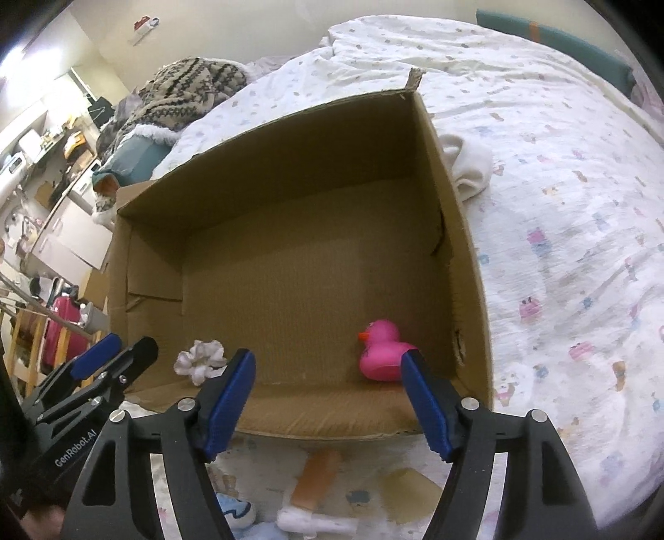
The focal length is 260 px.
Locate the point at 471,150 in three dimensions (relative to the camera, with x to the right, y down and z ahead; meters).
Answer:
(0.135, -0.131, 0.191)

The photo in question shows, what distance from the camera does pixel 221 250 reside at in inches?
10.13

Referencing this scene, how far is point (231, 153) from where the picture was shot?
0.506 ft

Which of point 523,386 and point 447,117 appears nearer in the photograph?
point 523,386

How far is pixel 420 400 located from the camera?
8.6 cm

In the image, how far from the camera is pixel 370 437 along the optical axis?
10.2 cm

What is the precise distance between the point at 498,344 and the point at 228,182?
26.1cm

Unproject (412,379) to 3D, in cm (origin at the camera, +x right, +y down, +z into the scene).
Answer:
(3.4, 3.7, 9.6)

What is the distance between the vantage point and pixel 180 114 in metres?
0.506

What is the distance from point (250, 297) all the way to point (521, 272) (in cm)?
25.7

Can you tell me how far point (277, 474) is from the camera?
0.567 feet

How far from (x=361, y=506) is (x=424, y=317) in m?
0.158

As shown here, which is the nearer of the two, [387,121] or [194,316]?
[387,121]

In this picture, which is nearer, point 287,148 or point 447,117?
point 287,148

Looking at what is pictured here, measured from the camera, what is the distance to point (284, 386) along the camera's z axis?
210 millimetres

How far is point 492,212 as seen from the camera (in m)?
0.215

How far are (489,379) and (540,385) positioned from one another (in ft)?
0.366

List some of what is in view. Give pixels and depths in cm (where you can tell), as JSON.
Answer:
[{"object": "open cardboard box", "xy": [291, 137], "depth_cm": 15.1}, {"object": "pink rubber duck", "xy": [384, 351], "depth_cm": 16.4}, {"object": "rolled white cloth", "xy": [316, 524]}, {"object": "crumpled white soft ball", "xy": [200, 358], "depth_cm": 21.0}, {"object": "white patterned quilt", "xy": [573, 233]}]
